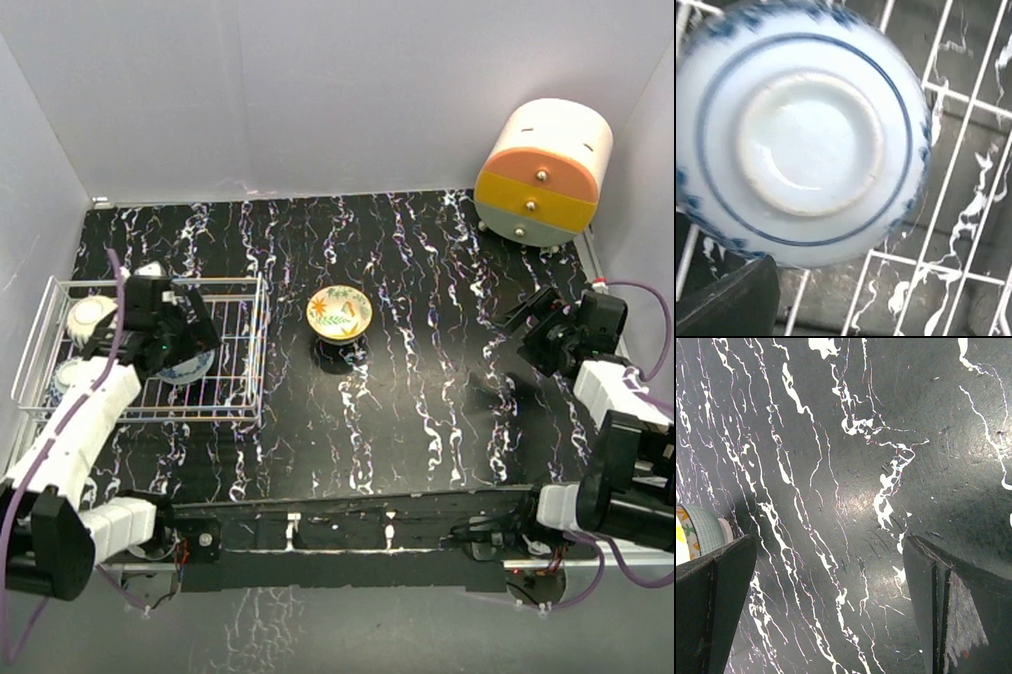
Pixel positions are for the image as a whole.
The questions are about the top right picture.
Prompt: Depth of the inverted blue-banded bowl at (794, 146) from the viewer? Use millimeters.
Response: 165

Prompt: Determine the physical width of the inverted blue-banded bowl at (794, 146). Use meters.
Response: 0.098

